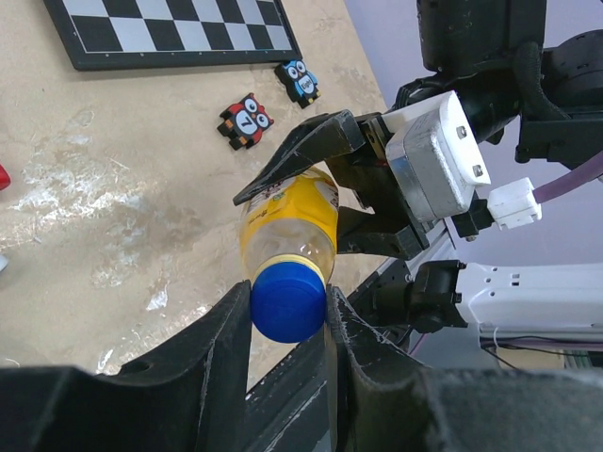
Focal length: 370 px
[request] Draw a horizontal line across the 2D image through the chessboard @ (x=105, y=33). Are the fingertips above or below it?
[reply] below
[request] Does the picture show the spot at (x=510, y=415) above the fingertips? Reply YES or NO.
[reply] NO
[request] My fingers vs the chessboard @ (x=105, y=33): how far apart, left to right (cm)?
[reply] 18.6 to the left
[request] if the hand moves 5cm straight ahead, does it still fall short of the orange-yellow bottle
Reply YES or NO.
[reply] NO
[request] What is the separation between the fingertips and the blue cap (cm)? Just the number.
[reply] 0.7
